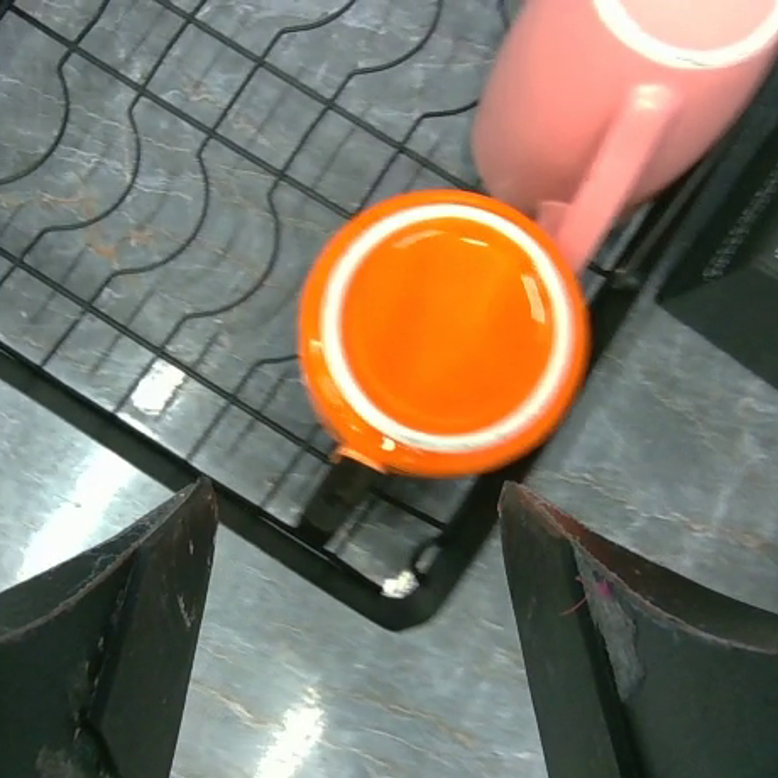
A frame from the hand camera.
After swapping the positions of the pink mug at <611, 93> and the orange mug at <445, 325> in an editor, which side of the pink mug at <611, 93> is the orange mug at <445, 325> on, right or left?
Right
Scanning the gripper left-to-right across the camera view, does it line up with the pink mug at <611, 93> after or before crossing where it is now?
After
